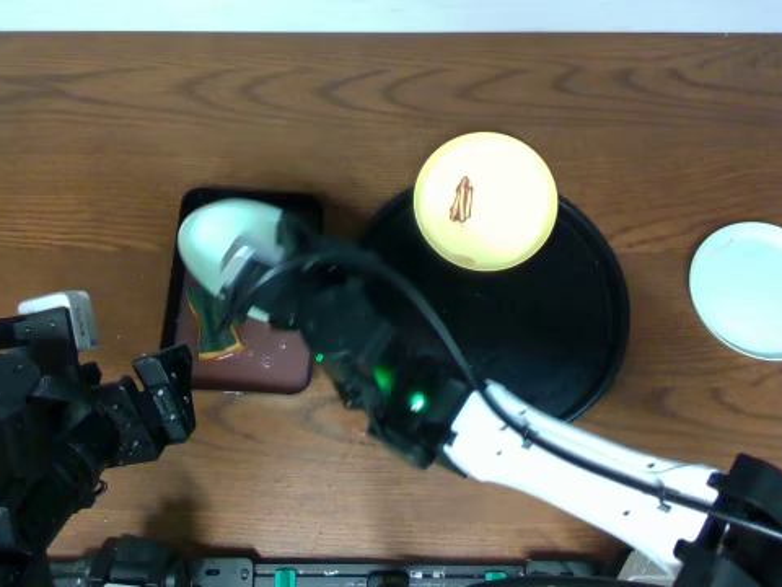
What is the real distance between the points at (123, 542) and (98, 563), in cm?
3.3
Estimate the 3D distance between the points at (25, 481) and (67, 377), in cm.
12.4
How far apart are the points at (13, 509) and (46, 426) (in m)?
0.048
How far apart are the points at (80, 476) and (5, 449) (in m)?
0.081
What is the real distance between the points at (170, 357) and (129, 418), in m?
0.056
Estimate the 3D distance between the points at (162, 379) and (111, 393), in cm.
3.6
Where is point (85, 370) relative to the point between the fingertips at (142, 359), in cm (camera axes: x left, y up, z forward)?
4.5, -0.9, -0.6
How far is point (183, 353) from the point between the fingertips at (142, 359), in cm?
4.9
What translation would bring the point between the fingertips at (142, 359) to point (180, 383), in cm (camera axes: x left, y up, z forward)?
-3.9, -1.5, -3.8
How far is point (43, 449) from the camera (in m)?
0.419
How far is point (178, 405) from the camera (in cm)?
52.5
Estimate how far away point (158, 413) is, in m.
0.524
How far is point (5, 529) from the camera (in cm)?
39.6
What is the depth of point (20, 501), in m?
0.426
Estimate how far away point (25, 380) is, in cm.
40.4
